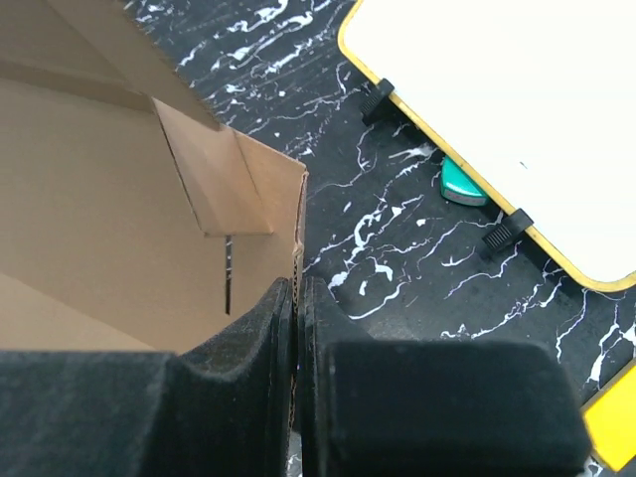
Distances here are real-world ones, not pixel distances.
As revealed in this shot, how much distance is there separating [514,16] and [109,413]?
323 mm

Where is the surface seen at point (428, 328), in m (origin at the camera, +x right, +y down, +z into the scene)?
(0.076, 0.059, 0.269)

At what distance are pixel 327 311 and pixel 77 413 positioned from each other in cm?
7.7

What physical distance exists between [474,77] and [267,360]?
0.887 ft

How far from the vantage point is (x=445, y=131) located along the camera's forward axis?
0.291 m

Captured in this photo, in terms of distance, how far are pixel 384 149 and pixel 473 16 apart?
0.114m

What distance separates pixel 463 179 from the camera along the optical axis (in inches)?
11.22

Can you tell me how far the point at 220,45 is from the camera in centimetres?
42.3

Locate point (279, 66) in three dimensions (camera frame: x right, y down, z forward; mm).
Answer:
(-39, -178, 394)

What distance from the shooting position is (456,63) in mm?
286

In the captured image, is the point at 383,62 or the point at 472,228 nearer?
the point at 472,228

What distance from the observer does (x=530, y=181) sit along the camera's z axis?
25.6cm

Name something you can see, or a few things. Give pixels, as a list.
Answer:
- paper box [99,199]

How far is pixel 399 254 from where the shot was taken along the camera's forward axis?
0.293 metres

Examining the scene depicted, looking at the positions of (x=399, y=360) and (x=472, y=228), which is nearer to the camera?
(x=399, y=360)

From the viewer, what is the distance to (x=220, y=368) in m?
0.066

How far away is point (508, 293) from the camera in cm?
26.8

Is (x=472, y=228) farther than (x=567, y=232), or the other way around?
(x=472, y=228)
